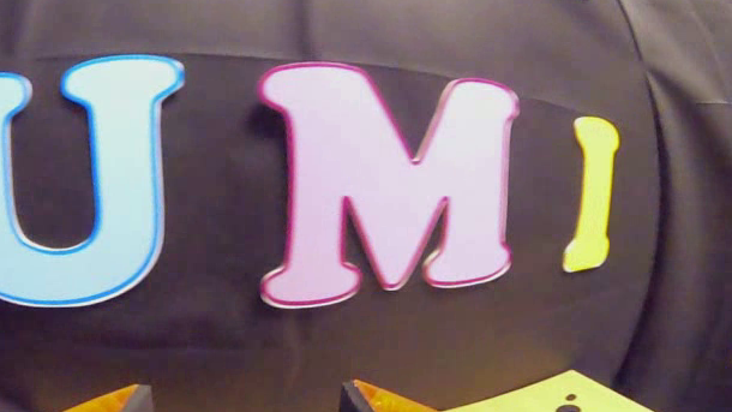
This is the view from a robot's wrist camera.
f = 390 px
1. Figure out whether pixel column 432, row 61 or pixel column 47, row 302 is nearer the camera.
pixel column 47, row 302
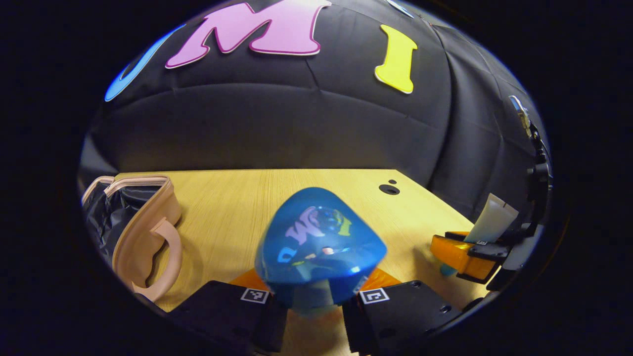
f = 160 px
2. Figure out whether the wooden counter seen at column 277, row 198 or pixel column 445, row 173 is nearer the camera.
the wooden counter seen at column 277, row 198
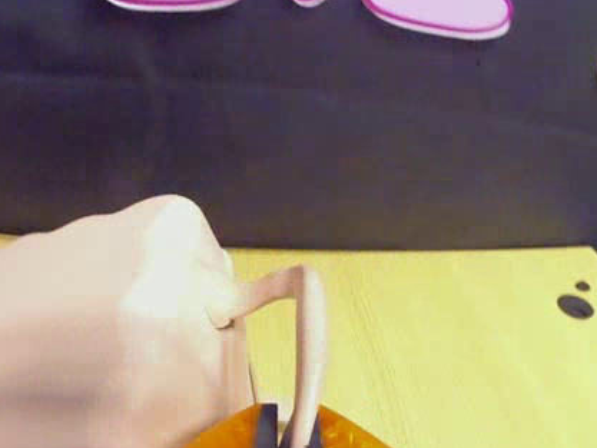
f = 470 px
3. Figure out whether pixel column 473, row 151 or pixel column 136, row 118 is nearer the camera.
pixel column 136, row 118
